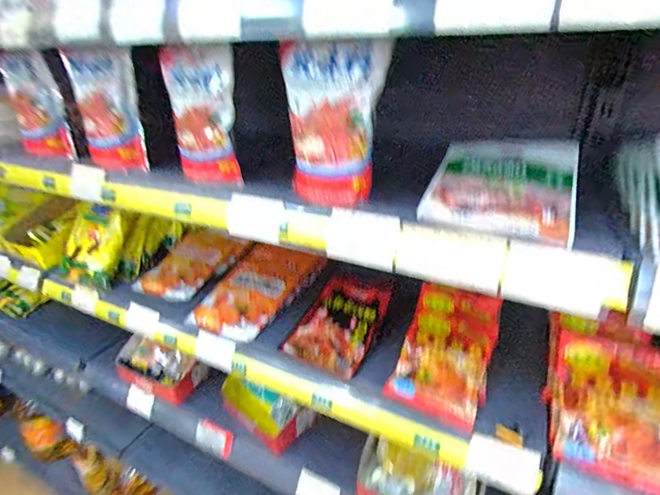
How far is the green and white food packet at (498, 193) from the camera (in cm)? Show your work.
Opposite edges: (419, 200), (576, 199)
Actual size ≈ 15.4 cm
Size in the image = √((576 - 419)² + (200 - 199)²) = 157 px
Focal length ≈ 380 px
Depth = focal length · actual size / size in the image = 380 · 15.4 / 157 = 37.3 cm
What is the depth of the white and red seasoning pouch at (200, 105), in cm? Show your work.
Opposite edges: (194, 45), (206, 182)
Actual size ≈ 16.2 cm
Size in the image = √((206 - 194)² + (182 - 45)²) = 138 px
Depth = focal length · actual size / size in the image = 380 · 16.2 / 138 = 44.6 cm
